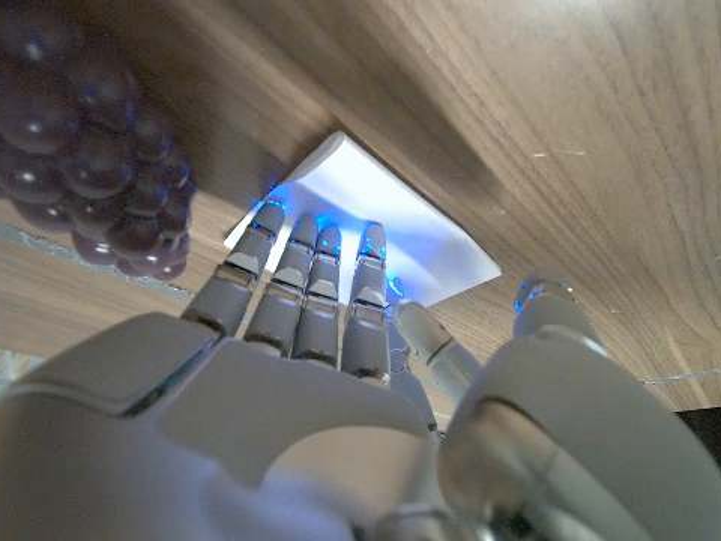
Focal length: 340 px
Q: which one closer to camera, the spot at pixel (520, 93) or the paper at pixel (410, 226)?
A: the spot at pixel (520, 93)
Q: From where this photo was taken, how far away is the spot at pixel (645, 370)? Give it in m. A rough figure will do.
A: around 0.39 m
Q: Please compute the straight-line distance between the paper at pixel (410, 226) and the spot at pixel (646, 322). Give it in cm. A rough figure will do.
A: around 25 cm
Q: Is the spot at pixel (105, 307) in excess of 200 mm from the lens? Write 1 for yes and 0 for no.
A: 1
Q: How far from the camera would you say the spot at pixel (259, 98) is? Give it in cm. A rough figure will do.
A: around 13 cm
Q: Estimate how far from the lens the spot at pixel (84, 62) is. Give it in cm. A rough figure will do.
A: around 9 cm
